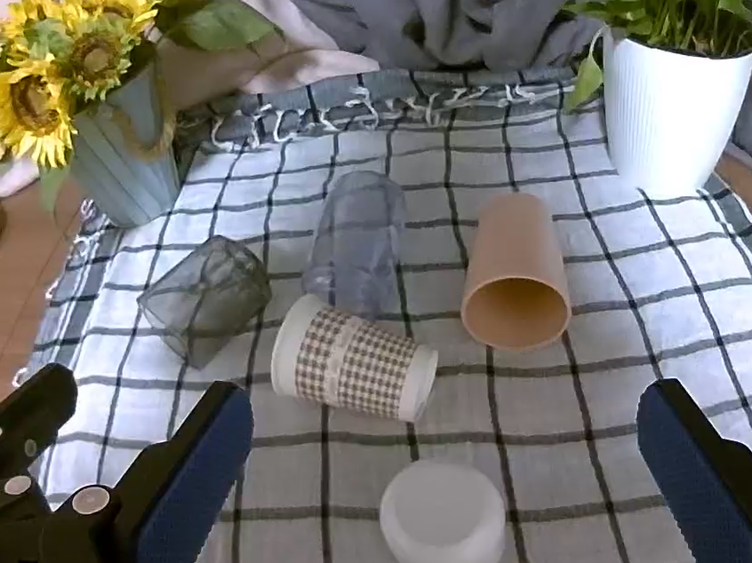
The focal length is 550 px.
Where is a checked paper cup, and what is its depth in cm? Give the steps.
Position in the image: (352, 361)
Edge pixels: (338, 407), (369, 321)
Apparent span = √((369 - 338)² + (407 - 321)²) = 91 px
Actual span ≈ 5.9 cm
Distance from the camera = focal length × actual span / apparent span = 550 × 5.9 / 91 = 35.7 cm
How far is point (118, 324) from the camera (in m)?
0.427
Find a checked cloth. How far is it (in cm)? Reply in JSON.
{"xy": [579, 428], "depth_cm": 33.7}
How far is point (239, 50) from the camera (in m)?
0.584
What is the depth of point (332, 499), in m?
0.316
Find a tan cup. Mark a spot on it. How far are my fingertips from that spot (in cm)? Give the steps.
Where the fingertips would meet: pixel (447, 388), depth ≈ 12.9 cm
Tan cup: pixel (516, 275), depth ≈ 34.5 cm
Ahead = object depth - fingertip depth = 34.5 - 12.9 = 21.6 cm
Right of the fingertips ≈ 4.6 cm
Down from the fingertips ≈ -1.2 cm
Total distance = √(ahead² + right² + down²) = √(21.6² + 4.6² + (-1.2)²) = 22.1 cm
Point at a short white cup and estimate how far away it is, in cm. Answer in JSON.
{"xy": [443, 521], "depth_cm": 24.2}
